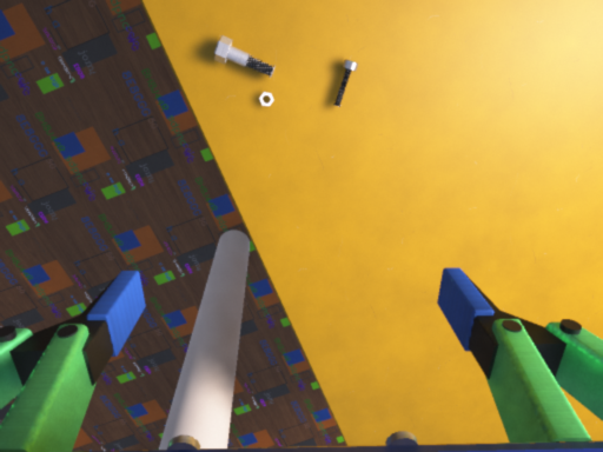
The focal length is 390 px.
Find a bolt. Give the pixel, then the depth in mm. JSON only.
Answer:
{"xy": [344, 81], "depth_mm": 303}

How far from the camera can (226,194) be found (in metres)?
1.09

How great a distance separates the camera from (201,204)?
109.2cm

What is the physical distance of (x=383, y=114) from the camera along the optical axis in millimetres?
323

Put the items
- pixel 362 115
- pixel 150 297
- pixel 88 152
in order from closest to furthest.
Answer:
pixel 362 115, pixel 88 152, pixel 150 297

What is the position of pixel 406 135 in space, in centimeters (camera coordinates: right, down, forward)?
(8.9, -7.6, 33.1)

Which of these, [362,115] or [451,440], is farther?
[451,440]

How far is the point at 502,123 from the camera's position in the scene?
1.091 ft

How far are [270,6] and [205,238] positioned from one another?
0.90 m

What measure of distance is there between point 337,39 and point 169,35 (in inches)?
4.92

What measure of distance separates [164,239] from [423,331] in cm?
88.5

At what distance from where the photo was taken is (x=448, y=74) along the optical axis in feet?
1.03

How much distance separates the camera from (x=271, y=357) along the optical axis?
1314 mm

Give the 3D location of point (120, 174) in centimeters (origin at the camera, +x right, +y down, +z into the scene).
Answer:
(-47.9, -13.6, 104.5)

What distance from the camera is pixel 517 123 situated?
0.33m

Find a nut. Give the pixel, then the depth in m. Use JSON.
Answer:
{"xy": [270, 95], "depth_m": 0.306}

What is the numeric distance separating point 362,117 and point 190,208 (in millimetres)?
853

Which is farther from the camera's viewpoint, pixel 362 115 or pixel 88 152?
pixel 88 152

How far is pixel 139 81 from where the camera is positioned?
96.1 cm
